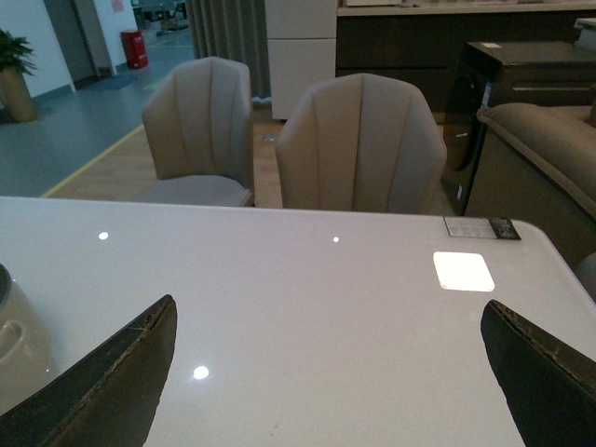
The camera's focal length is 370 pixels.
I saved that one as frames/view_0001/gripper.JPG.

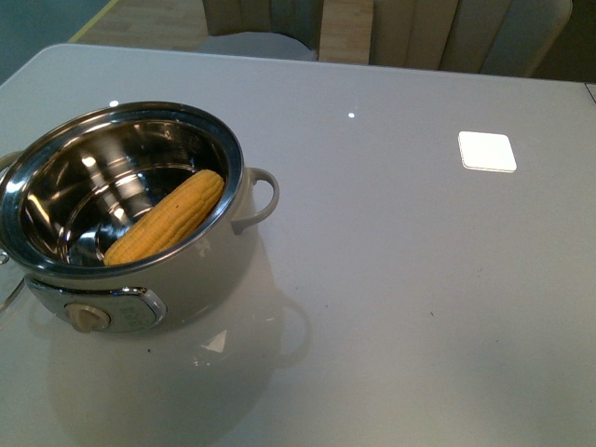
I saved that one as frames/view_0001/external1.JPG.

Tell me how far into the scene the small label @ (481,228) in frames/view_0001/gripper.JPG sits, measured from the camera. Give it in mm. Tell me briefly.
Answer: Maybe 765 millimetres.
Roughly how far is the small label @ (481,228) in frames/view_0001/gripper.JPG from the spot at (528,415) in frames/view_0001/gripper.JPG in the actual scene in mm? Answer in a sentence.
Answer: I get 758 millimetres.
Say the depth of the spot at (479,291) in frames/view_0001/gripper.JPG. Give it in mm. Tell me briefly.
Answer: Depth: 611 millimetres.
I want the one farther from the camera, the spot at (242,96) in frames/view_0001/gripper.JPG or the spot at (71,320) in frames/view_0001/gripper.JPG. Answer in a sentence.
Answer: The spot at (242,96) in frames/view_0001/gripper.JPG is more distant.
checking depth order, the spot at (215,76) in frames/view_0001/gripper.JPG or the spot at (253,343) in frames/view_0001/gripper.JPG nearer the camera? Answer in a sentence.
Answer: Pretty sure it's the spot at (253,343) in frames/view_0001/gripper.JPG.
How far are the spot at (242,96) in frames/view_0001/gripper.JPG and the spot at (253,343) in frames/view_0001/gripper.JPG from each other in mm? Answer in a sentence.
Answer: I get 963 millimetres.
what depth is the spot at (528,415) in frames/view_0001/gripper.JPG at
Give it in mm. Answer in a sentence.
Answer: It's 83 millimetres away.
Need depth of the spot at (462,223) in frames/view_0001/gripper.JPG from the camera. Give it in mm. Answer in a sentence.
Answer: That's 782 millimetres.
